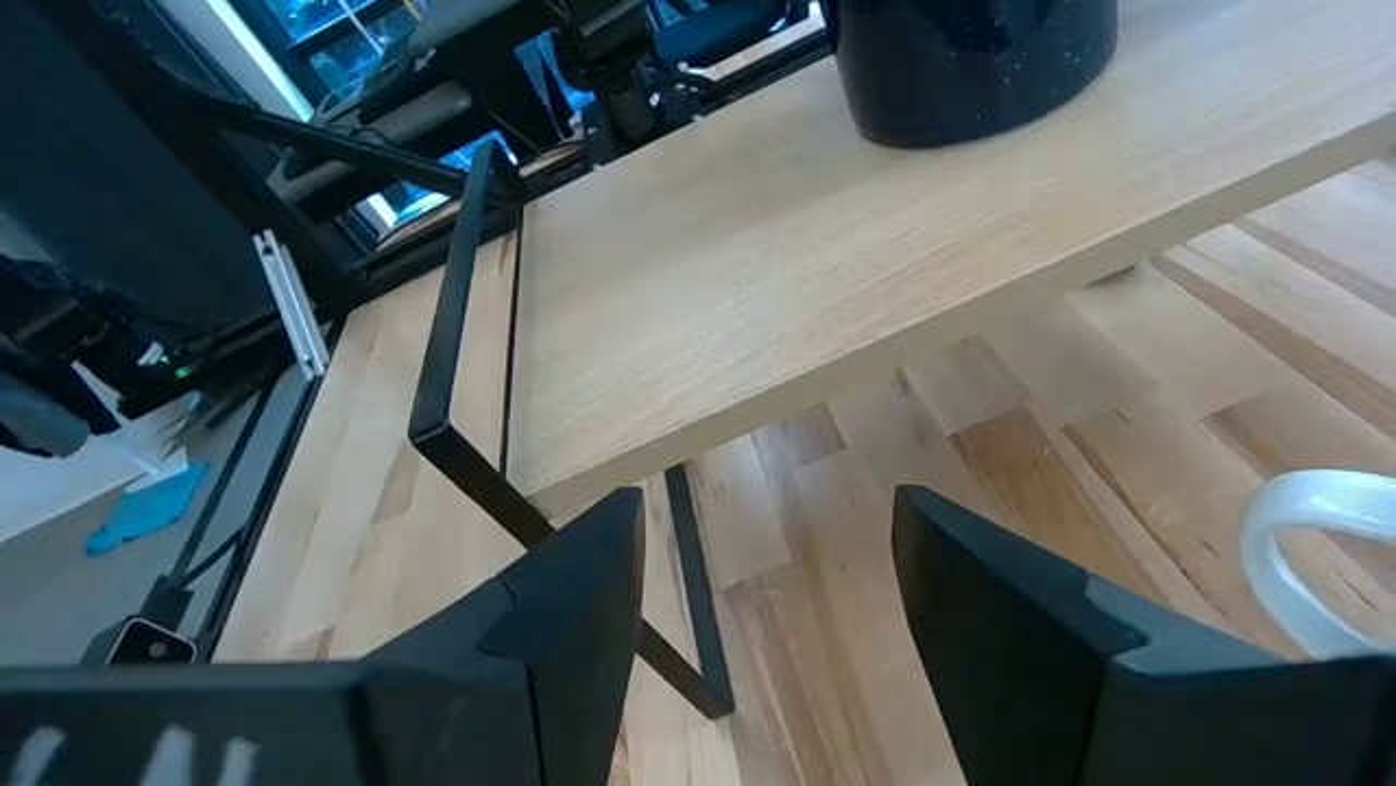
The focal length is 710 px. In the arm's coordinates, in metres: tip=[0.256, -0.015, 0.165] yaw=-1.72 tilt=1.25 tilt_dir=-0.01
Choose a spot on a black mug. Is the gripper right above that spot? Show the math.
Black mug: at (956, 66)
Spot straight below the gripper: below the picture
Offset right in the picture ~ 0.066 m
Offset up in the picture ~ 0.153 m
Picture right, in the arm's axes = (cos(yaw), sin(yaw)) = (cos(-1.72), sin(-1.72)) = (-0.149, -0.989)
Picture up, in the arm's axes = (-sin(yaw), cos(yaw)) = (0.989, -0.149)
Move = offset right * picture right + offset up * picture up = 0.066 * (-0.149, -0.989) + 0.153 * (0.989, -0.149) = (0.141, -0.088) m
Goal = tip + move = (0.256, -0.015) + (0.141, -0.088) = (0.397, -0.103) m
Length of the move = sqrt(0.141**2 + (-0.088)**2) = 0.166 m
Lined up (within 0.02 m)? 0.166 >= 0.02, so no
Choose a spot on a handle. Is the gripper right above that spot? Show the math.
Handle: at (1336, 501)
Spot straight below the gripper: below the picture
Offset right in the picture ~ 0.105 m
Offset up in the picture ~ 0.032 m
Picture right, in the arm's axes = (cos(yaw), sin(yaw)) = (cos(-1.72), sin(-1.72)) = (-0.149, -0.989)
Picture up, in the arm's axes = (-sin(yaw), cos(yaw)) = (0.989, -0.149)
Move = offset right * picture right + offset up * picture up = 0.105 * (-0.149, -0.989) + 0.032 * (0.989, -0.149) = (0.016, -0.109) m
Goal = tip + move = (0.256, -0.015) + (0.016, -0.109) = (0.272, -0.124) m
Length of the move = sqrt(0.016**2 + (-0.109)**2) = 0.110 m
Lined up (within 0.02 m)? 0.110 >= 0.02, so no
